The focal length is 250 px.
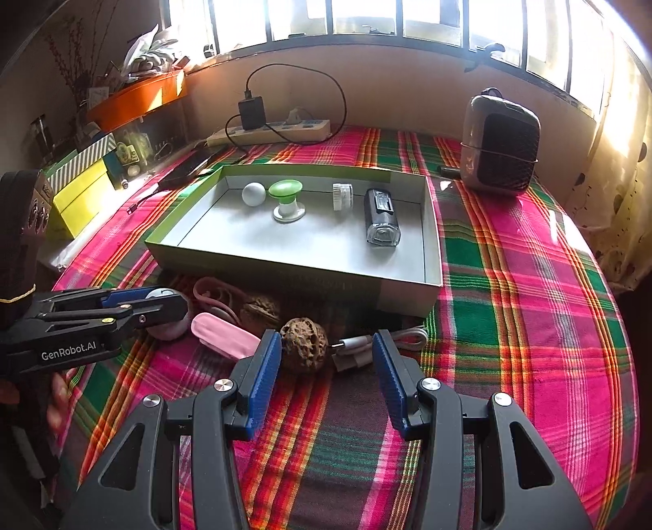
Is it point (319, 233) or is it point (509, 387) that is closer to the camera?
point (509, 387)

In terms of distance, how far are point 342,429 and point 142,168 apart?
25.06 inches

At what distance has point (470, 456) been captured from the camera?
0.316 ft

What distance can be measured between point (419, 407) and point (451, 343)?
9.3 centimetres

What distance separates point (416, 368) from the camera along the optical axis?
0.09 meters

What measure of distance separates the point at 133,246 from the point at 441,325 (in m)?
0.34

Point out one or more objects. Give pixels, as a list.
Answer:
- white cable plug (359, 347)

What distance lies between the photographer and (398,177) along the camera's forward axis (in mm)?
236

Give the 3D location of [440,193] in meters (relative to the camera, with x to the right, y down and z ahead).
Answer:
(0.143, -0.098, 0.273)

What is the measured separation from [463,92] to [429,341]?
507 mm

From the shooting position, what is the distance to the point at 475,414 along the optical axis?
2.46 inches

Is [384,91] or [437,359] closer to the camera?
[437,359]

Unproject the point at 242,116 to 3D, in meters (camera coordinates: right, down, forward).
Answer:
(-0.164, -0.314, 0.411)

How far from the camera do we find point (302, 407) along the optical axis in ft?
0.42

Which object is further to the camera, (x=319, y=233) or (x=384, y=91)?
(x=384, y=91)

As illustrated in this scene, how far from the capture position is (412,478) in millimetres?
95

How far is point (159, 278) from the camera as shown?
0.665 feet

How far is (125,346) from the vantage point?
15.4 centimetres
